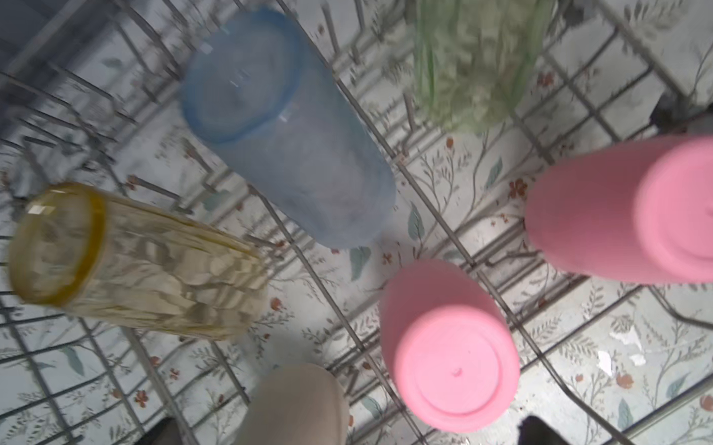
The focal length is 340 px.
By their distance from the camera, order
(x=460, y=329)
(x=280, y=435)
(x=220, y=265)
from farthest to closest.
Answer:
(x=220, y=265) → (x=280, y=435) → (x=460, y=329)

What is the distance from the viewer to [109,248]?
6.37 inches

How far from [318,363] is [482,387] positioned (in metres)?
0.188

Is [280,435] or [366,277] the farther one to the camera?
[366,277]

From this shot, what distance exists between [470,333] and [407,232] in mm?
157

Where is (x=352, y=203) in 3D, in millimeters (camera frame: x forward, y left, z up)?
(218, 3, 11)

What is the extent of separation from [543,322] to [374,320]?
140 millimetres

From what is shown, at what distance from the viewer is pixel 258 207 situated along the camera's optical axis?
1.093ft

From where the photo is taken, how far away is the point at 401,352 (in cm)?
15.8

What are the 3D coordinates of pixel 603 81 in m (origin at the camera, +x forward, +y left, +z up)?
(0.293, -0.204, 0.109)

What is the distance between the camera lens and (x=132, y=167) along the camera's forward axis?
36.2 centimetres

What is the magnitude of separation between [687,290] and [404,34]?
0.306 m

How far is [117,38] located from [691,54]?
542mm

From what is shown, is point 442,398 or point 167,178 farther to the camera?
point 167,178

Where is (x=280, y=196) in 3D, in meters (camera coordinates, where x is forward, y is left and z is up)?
(0.195, 0.043, 0.014)

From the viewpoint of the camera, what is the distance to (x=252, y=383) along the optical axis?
317 mm

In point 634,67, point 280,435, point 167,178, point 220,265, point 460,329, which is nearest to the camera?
point 460,329

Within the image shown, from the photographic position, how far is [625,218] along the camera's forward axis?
152 millimetres

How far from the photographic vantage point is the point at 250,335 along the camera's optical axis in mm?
322

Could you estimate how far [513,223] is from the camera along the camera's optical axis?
29.3cm

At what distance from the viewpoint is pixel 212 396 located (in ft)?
1.058

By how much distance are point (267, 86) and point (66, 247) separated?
0.404 feet

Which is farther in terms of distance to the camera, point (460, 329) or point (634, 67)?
point (634, 67)
